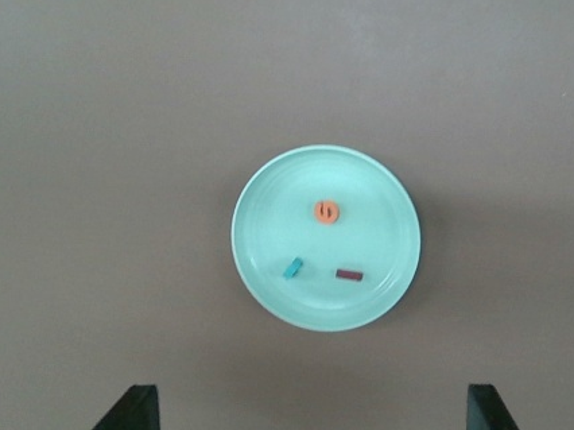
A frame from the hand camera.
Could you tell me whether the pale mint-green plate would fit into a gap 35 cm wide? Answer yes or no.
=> yes
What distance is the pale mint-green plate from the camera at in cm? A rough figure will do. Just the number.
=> 55
